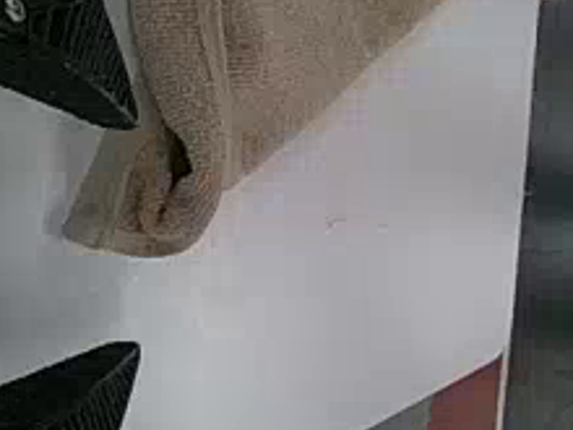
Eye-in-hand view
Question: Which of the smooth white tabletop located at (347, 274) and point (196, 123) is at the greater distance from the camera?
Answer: the smooth white tabletop located at (347, 274)

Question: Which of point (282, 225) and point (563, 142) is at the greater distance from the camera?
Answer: point (563, 142)

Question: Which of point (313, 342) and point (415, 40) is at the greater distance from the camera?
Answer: point (415, 40)

